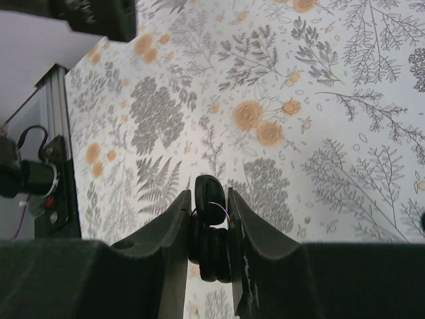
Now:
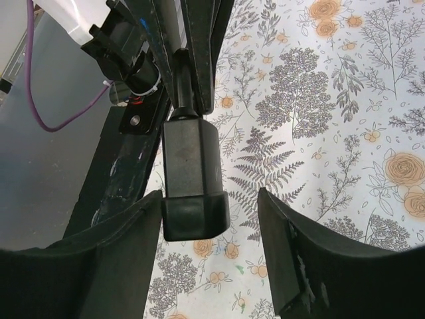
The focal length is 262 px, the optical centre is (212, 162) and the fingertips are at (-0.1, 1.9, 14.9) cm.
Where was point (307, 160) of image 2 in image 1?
[183, 157]
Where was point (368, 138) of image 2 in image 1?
[213, 111]
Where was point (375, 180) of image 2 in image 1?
[232, 137]
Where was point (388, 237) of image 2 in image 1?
[263, 173]
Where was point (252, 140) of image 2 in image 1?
[141, 170]
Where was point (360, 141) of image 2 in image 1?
[209, 117]
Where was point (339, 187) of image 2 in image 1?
[212, 161]
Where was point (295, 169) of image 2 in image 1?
[179, 170]
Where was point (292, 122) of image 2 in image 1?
[160, 137]
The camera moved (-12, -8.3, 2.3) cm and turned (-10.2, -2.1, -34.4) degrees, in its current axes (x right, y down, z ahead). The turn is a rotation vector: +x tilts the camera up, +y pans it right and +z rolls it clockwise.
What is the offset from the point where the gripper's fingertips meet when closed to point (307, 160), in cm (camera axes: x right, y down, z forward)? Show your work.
Same point in image 1: (183, 157)
Lens distortion: small
With the camera's turn undone = (183, 157) rotated by (10.2, 2.1, 34.4) degrees = (213, 99)
Parallax in x = 213 - 307 = -94 px
Pixels from centre = 213 - 212 = 1 px
Depth = (focal length · move right - pixels from centre · move ahead) / parallax = (262 · (-12) - 1 · 2.3) / (-94) = (-3144 - 2.3) / (-94) = -3146.3 / (-94) = 33.5 cm
Right of the camera = (x - centre x) · depth / focal length = (307 - 212) · 33.5 / 262 = 12.1 cm
Down from the camera = (y - centre y) · depth / focal length = (160 - 162) · 33.5 / 262 = -0.3 cm
Offset = (right, down, depth) - fingertips = (12.1, -0.3, 33.5) - (-0.1, 1.9, 14.9) = (12.2, -2.2, 18.6) cm
Would closing now pinch that exact spot? no
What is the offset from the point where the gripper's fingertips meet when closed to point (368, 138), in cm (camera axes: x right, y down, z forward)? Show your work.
Same point in image 1: (213, 111)
Lens distortion: small
With the camera's turn undone = (213, 111) rotated by (10.2, 2.1, 34.4) degrees = (267, 76)
Parallax in x = 267 - 368 = -101 px
Pixels from centre = 267 - 212 = 55 px
Depth = (focal length · move right - pixels from centre · move ahead) / parallax = (262 · (-12) - 55 · 2.3) / (-101) = (-3144 - 126.5) / (-101) = -3270.5 / (-101) = 32.4 cm
Right of the camera ≈ 19.6 cm
Down from the camera ≈ -3.0 cm
Offset = (right, down, depth) - fingertips = (19.6, -3.0, 32.4) - (-0.1, 1.9, 14.9) = (19.7, -4.9, 17.5) cm
Would closing now pinch that exact spot? no
